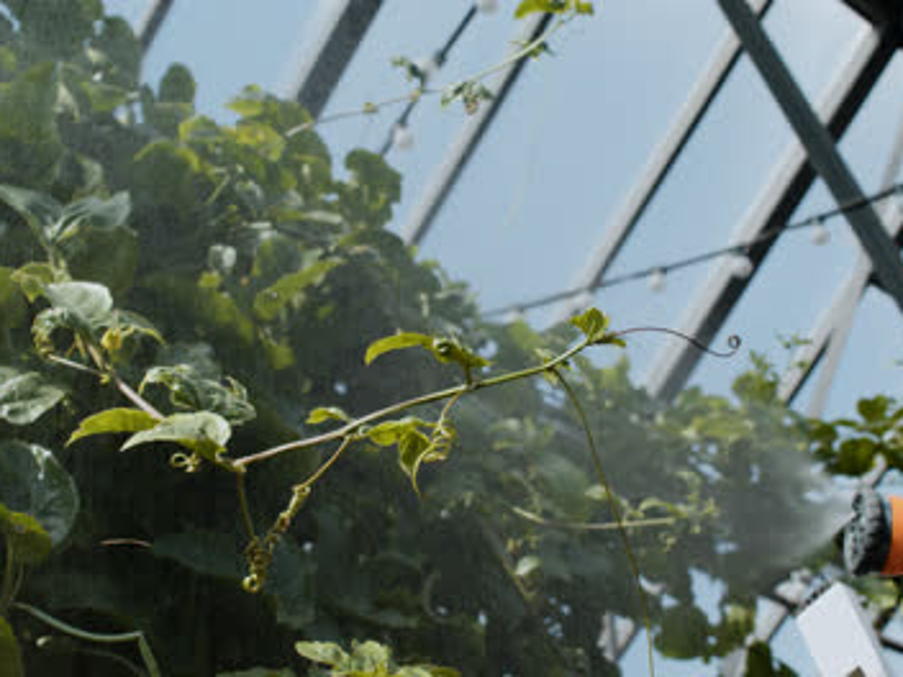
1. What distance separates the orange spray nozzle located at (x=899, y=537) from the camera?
3.9 feet
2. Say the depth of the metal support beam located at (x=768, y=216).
13.7 feet
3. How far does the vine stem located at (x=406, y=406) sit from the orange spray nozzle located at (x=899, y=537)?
1.6 feet
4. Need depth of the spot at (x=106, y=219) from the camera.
4.0 feet
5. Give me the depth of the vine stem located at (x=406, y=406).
3.0 feet
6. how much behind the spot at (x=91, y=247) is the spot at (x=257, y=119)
1.5 feet
